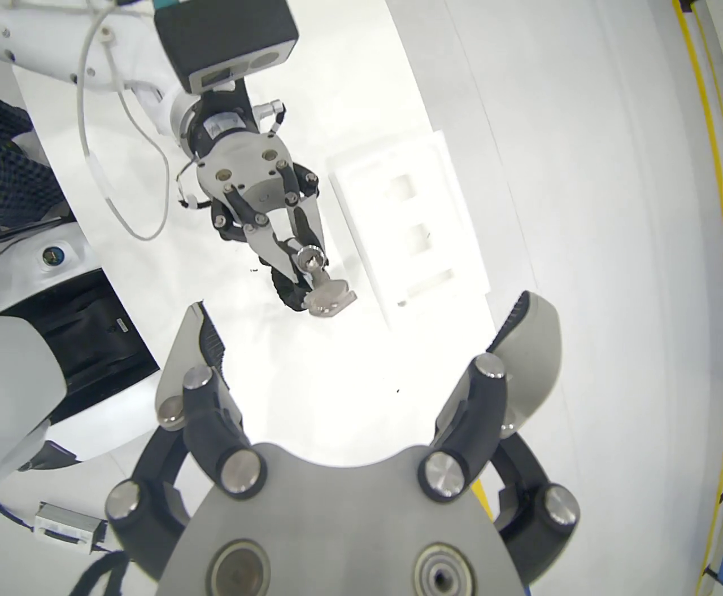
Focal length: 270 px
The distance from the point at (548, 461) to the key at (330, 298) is 201.1 cm.
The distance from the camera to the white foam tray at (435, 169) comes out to 44.9 cm.
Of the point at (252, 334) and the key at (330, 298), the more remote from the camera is the point at (252, 334).
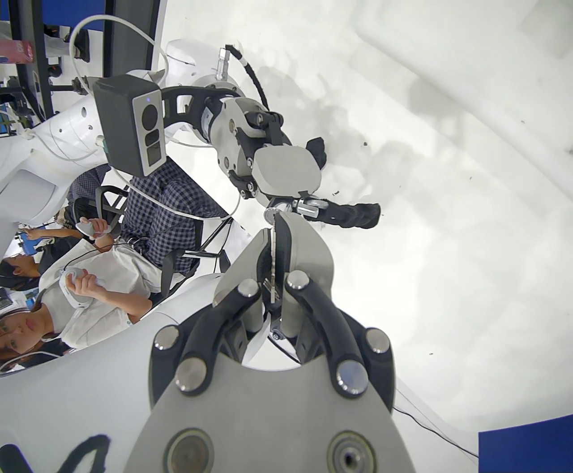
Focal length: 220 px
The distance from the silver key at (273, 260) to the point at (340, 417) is 7.5 cm.
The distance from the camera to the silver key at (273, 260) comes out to 11.7 cm.
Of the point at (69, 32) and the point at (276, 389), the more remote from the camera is the point at (69, 32).
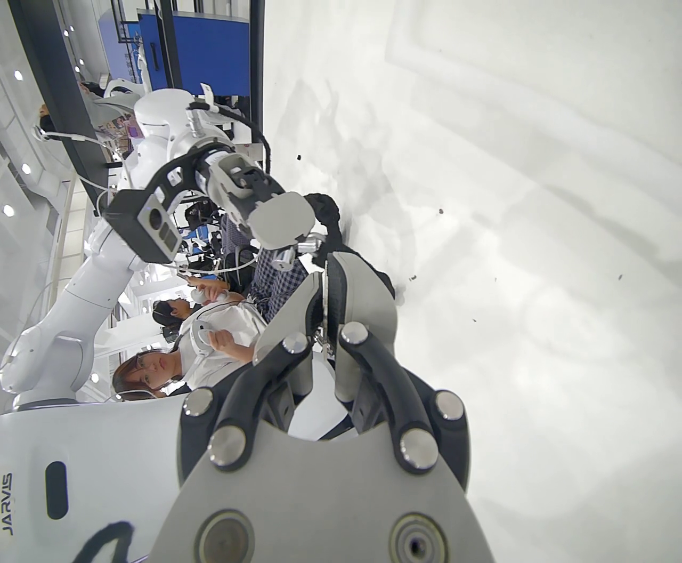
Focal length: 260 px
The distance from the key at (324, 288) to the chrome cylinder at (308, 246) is 11.8 cm.
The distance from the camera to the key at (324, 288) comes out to 11.6 cm.
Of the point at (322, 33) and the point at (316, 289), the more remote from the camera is the point at (322, 33).
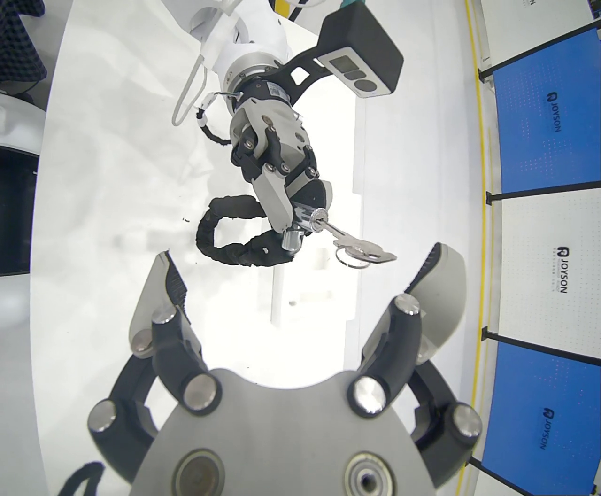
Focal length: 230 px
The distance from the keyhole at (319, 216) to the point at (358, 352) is 152.0 cm.
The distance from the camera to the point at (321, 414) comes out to 5.5 cm.
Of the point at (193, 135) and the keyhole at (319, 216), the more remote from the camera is the point at (193, 135).
